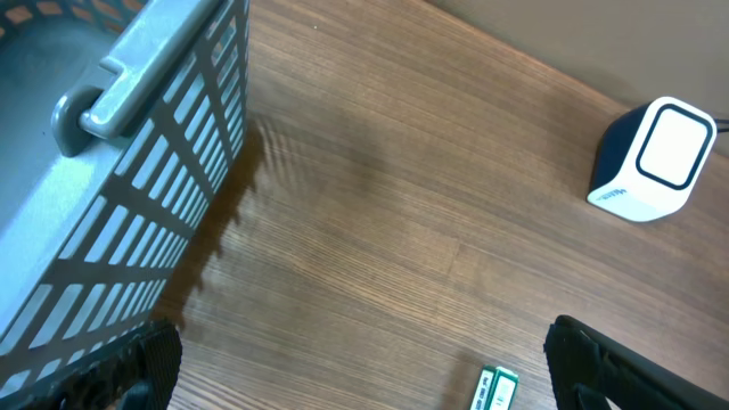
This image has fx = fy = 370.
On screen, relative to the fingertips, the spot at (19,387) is lower.
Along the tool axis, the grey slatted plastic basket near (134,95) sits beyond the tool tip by 4.0 cm.
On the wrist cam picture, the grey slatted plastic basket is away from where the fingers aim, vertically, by 5.4 cm up.
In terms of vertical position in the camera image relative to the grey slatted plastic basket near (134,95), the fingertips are further down.
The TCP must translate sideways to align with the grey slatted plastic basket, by 6.6 cm left.
